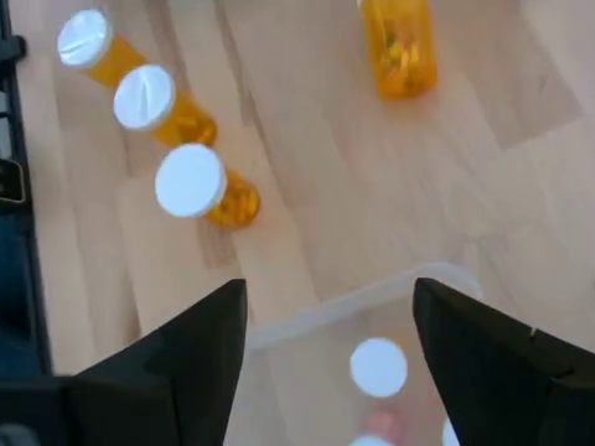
**Question:** What's farther from the viewpoint: the pale round cap near x=378, y=361 or the bottle near x=397, y=19?
**Answer:** It's the bottle.

